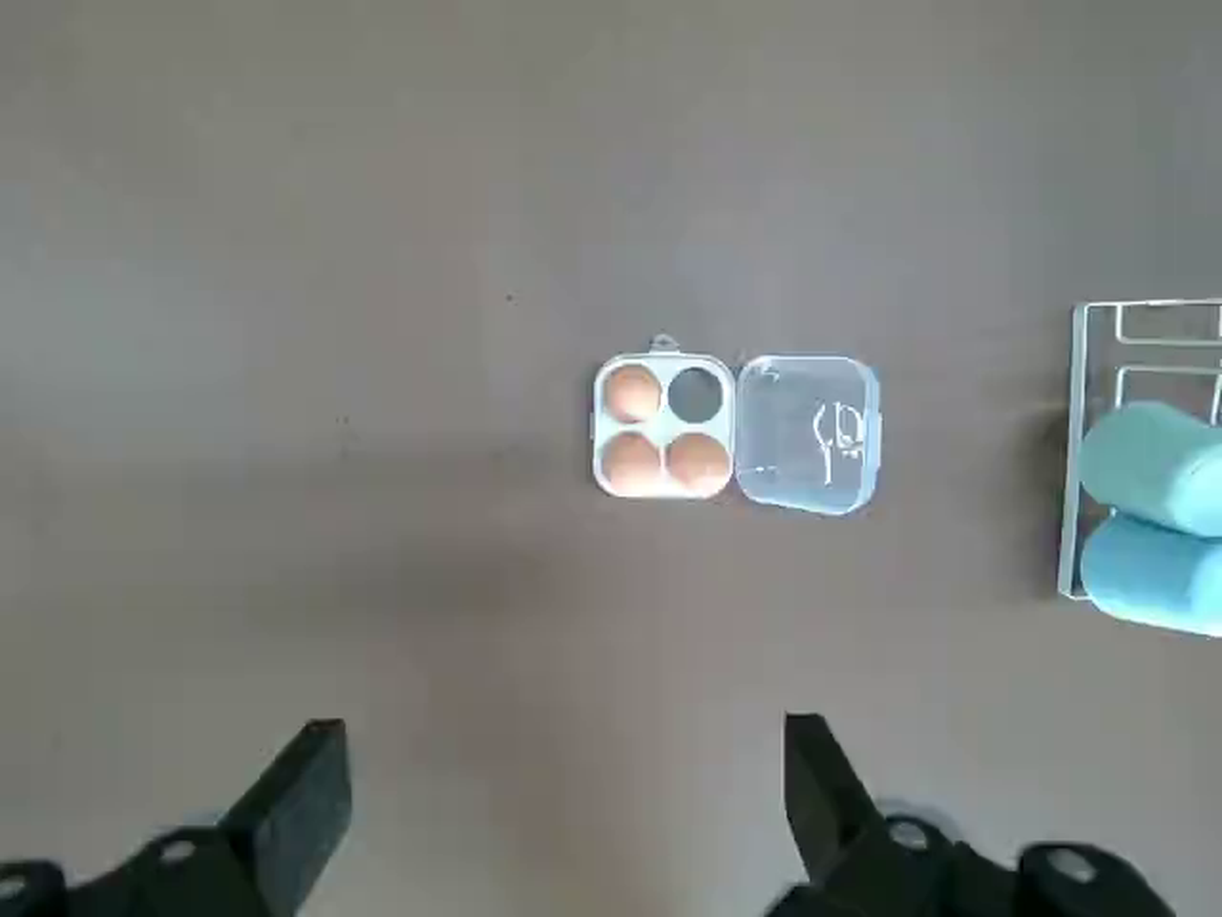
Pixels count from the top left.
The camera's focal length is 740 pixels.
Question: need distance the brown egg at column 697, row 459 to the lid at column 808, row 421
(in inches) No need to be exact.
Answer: 3 in

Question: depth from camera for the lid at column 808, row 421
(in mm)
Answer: 517 mm

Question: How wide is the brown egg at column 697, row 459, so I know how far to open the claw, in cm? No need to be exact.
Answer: 5 cm

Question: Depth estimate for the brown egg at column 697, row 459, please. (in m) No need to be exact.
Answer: 0.53 m

